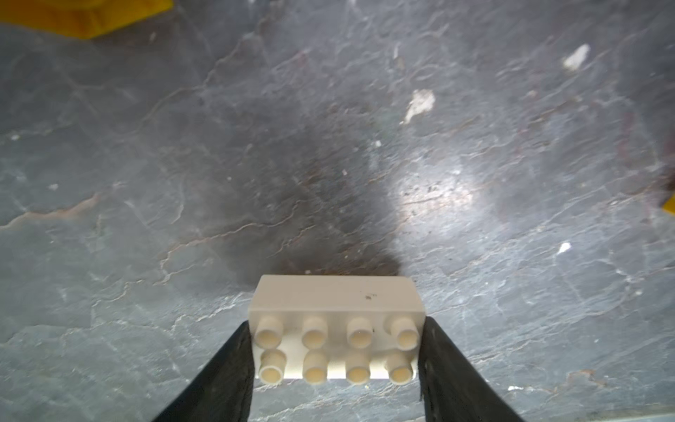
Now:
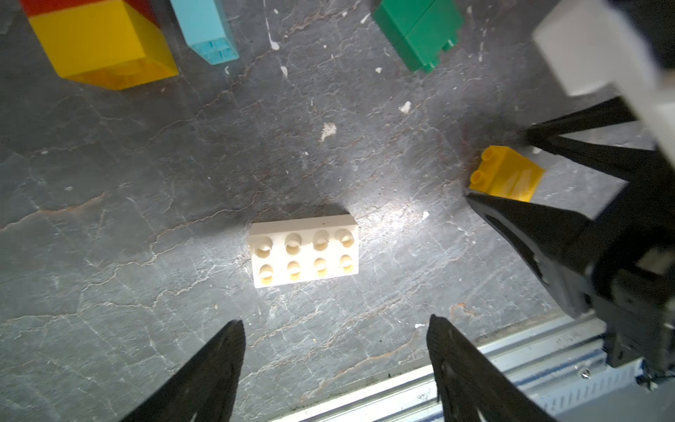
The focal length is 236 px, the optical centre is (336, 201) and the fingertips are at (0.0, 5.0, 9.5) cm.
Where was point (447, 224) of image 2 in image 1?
[599, 263]
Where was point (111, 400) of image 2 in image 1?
[140, 411]
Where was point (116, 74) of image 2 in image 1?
[66, 9]
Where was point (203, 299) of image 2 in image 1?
[229, 329]
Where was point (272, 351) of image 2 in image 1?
[313, 391]
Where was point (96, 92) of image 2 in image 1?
[60, 44]
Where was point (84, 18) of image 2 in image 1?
out of view
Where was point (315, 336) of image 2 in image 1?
[368, 383]
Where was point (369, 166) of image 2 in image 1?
[482, 167]
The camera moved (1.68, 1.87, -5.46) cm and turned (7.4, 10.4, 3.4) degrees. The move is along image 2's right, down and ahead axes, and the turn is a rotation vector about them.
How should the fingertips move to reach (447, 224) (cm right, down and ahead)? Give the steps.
In image 1: (599, 263)
Lens distortion: small
Corrected for the turn = (599, 263) rotated by (-7.4, -10.4, -3.4) degrees = (529, 271)
Parallax in x = 529 - 447 = 82 px
Pixels from centre = 529 - 336 = 193 px
Depth = (focal length × move right - pixels from centre × move ahead) / parallax = (236 × 1.68 - 193 × (-5.46)) / 82 = (396.48 - (-1053.78)) / 82 = 1450.26 / 82 = 17.7 cm
Right of the camera = (x - centre x) × depth / focal length = (447 - 336) × 17.7 / 236 = 8.3 cm
Down from the camera = (y - centre y) × depth / focal length = (224 - 201) × 17.7 / 236 = 1.7 cm
Offset = (right, down, depth) - fingertips = (8.3, 1.7, 17.7) - (0.0, 5.0, 9.5) = (8.3, -3.3, 8.2) cm
Between the fingers? no
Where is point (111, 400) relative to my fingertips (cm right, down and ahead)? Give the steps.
In image 1: (140, 411)
Lens distortion: small
Corrected for the turn = (140, 411) rotated by (-7.4, -10.4, -3.4) degrees = (29, 549)
Parallax in y = 549 - 400 = 149 px
Pixels from centre = 549 - 201 = 348 px
Depth = (focal length × move down - pixels from centre × move ahead) / parallax = (236 × 1.87 - 348 × (-5.46)) / 149 = (441.32 - (-1900.08)) / 149 = 2341.4 / 149 = 15.7 cm
Right of the camera ≈ -15.0 cm
Down from the camera ≈ 12.4 cm
Offset = (right, down, depth) - fingertips = (-15.0, 12.4, 15.7) - (0.0, 5.0, 9.5) = (-15.0, 7.4, 6.2) cm
Between the fingers? no
